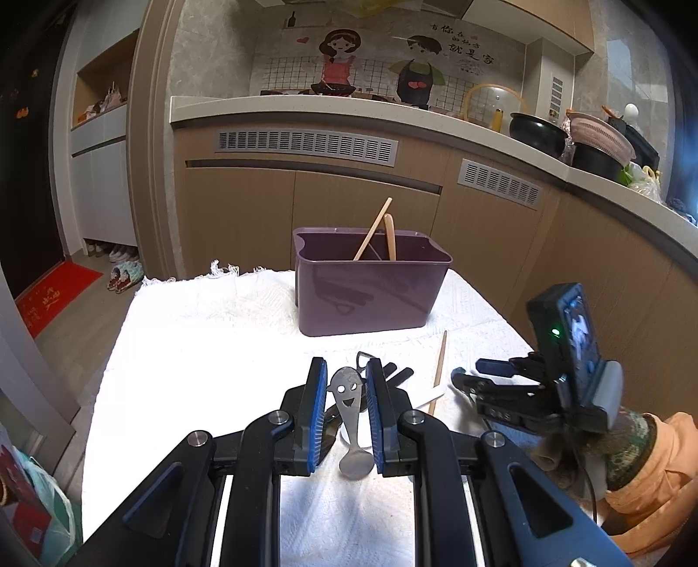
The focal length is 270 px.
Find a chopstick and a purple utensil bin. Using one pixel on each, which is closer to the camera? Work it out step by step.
Chopstick: pixel (364, 239), depth ≈ 34.5 cm
Purple utensil bin: pixel (343, 296), depth ≈ 29.7 cm
Compare the depths: 29.7 < 34.5
Closer: purple utensil bin
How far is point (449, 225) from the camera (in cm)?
76.8
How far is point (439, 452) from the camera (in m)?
0.061
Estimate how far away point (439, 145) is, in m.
0.641
